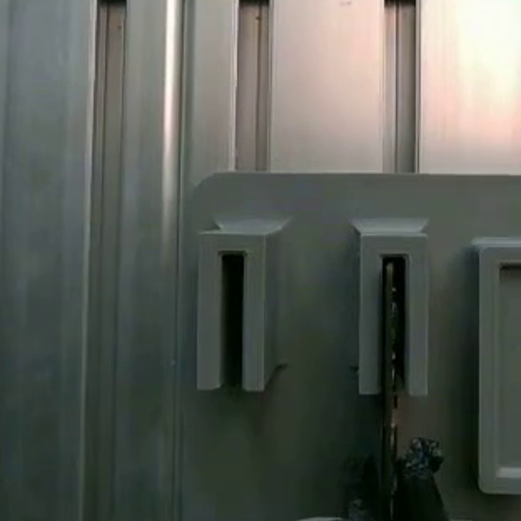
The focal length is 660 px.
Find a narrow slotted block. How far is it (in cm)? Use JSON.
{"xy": [513, 266], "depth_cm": 15.9}
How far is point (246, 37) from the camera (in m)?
0.182
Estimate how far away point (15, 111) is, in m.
0.180
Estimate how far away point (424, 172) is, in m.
0.176
